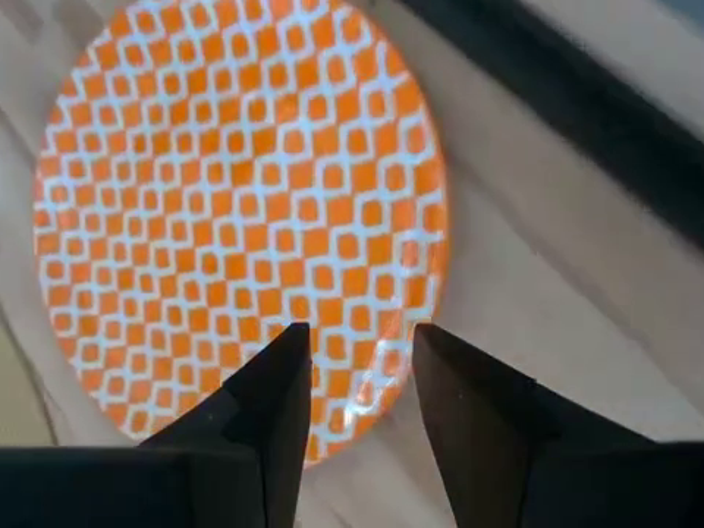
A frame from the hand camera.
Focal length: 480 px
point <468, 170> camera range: 18 centimetres
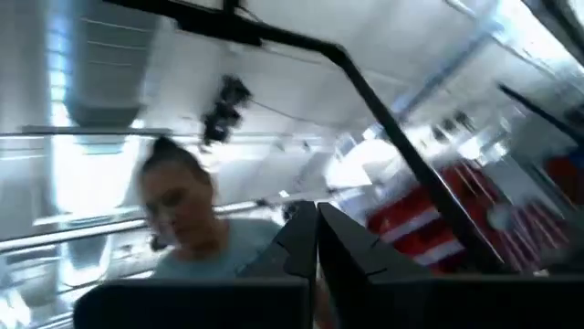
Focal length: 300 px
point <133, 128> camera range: 192 centimetres
